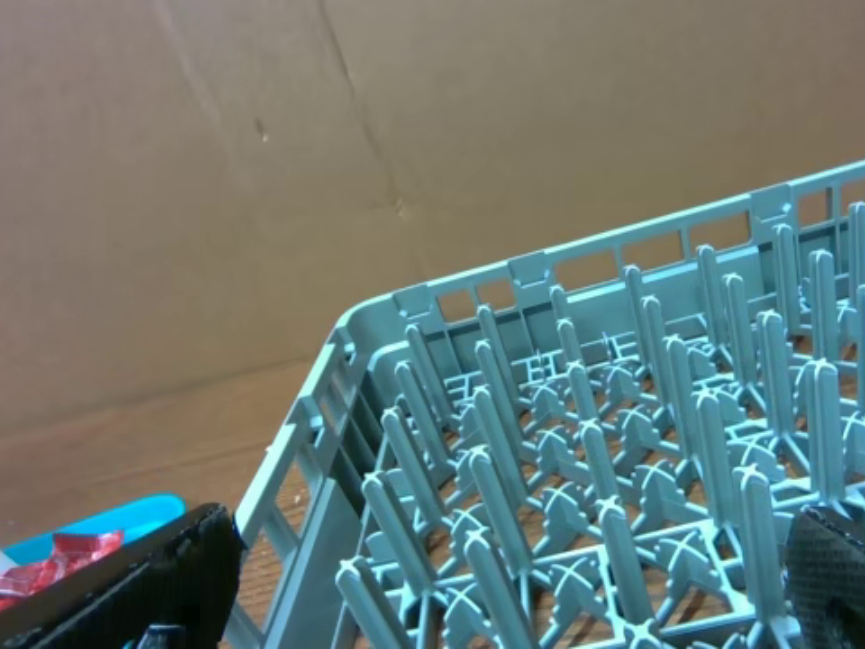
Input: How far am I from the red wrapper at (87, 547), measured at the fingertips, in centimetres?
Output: 43.8 centimetres
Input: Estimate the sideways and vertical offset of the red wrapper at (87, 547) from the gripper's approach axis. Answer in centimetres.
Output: left by 29.4 centimetres and down by 23.5 centimetres
